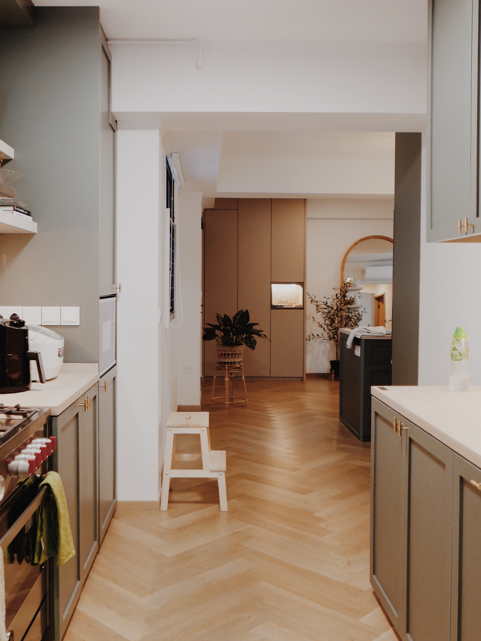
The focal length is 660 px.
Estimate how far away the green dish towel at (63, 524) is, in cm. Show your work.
Opposite edges: (46, 473), (62, 564)
Real span ≈ 29.8 cm
Span in the image = √((62 - 46)² + (564 - 473)²) = 92 px
Distance from the camera = focal length · real span / span in the image = 660 · 29.8 / 92 = 213.8 cm
